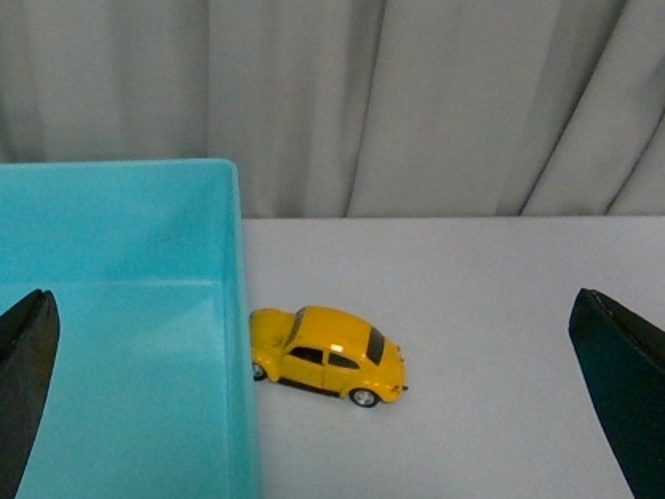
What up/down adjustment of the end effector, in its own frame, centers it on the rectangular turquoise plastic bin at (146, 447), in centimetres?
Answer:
Down: 25.0 cm
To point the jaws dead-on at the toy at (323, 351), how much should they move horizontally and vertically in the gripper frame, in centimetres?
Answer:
Right: 3.7 cm, down: 21.7 cm
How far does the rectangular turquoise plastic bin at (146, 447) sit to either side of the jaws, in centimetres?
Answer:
Left: 6.6 cm
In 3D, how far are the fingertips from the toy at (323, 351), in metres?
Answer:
0.293 m
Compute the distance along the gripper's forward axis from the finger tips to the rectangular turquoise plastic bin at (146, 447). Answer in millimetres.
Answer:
153 mm
